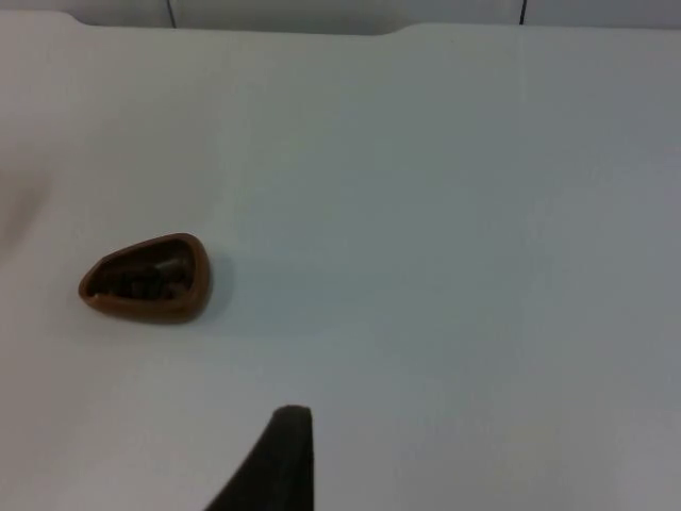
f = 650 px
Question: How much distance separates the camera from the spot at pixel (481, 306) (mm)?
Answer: 476

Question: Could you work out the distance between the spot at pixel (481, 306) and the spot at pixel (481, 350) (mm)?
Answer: 39

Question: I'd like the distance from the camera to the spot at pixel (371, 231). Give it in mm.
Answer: 529

